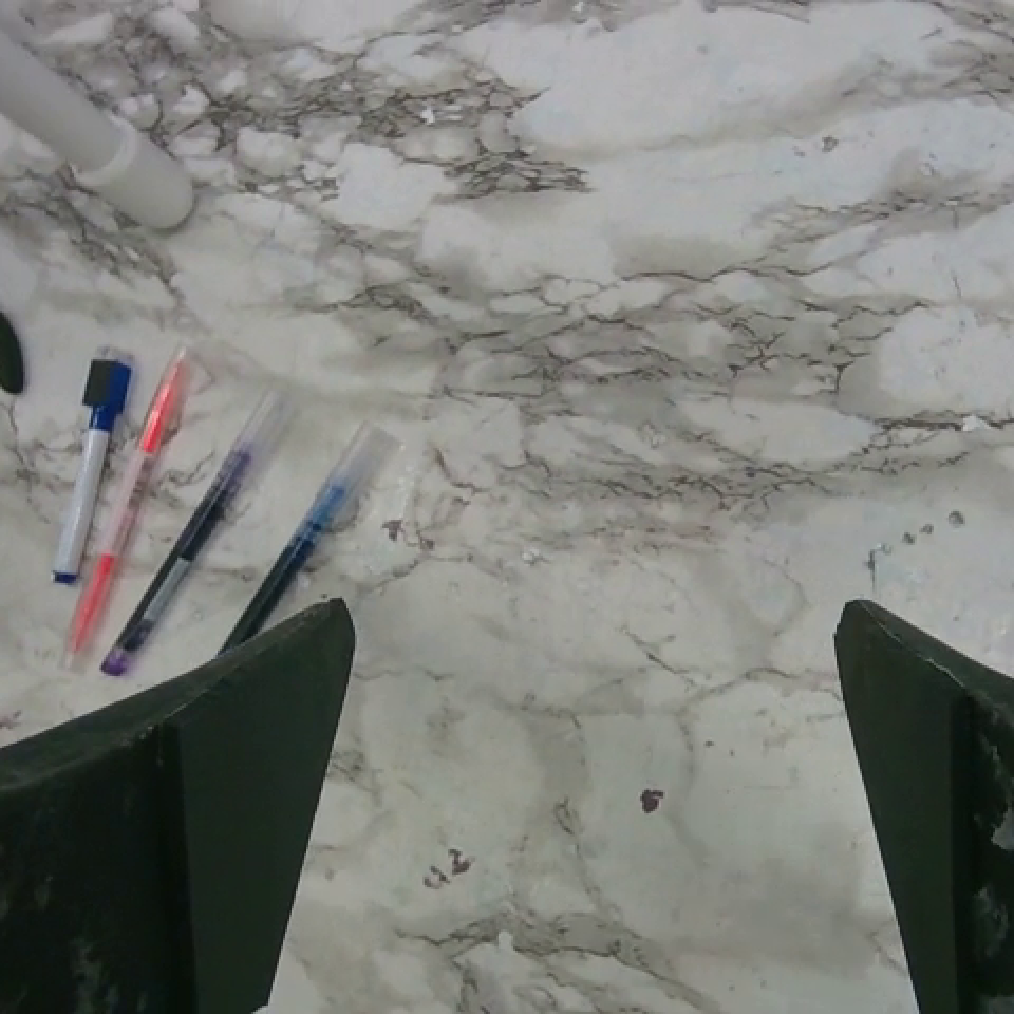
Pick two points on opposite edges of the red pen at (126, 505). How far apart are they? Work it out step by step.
Physical span ≈ 15.1 cm
Edges: (67, 662), (186, 350)
Span in the image = √((186 − 67)² + (662 − 350)²) = 334 px
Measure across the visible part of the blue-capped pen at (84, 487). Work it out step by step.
Physical span ≈ 10.7 cm
Edges: (64, 581), (114, 352)
Span in the image = √((114 − 64)² + (581 − 352)²) = 234 px
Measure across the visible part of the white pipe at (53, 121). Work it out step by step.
Physical span ≈ 2.4 cm
Edges: (40, 139), (76, 92)
Span in the image = √((76 − 40)² + (139 − 92)²) = 59 px
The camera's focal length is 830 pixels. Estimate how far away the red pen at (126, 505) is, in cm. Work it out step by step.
Distance from the camera = focal length × physical span ÷ span in the image = 830 × 15.1 ÷ 334 = 37.5 cm
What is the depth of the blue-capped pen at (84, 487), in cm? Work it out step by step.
Distance from the camera = focal length × physical span ÷ span in the image = 830 × 10.7 ÷ 234 = 38.0 cm
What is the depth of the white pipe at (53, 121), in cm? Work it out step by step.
Distance from the camera = focal length × physical span ÷ span in the image = 830 × 2.4 ÷ 59 = 33.8 cm
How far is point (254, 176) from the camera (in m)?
0.398
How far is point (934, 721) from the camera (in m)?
0.101
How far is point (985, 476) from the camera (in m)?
0.310
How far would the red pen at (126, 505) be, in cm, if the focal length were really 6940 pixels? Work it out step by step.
Distance from the camera = focal length × physical span ÷ span in the image = 6940 × 15.1 ÷ 334 = 313.8 cm
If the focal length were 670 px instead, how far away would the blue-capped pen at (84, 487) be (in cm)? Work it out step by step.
Distance from the camera = focal length × physical span ÷ span in the image = 670 × 10.7 ÷ 234 = 30.6 cm
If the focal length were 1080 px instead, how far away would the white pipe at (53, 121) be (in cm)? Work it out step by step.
Distance from the camera = focal length × physical span ÷ span in the image = 1080 × 2.4 ÷ 59 = 43.9 cm
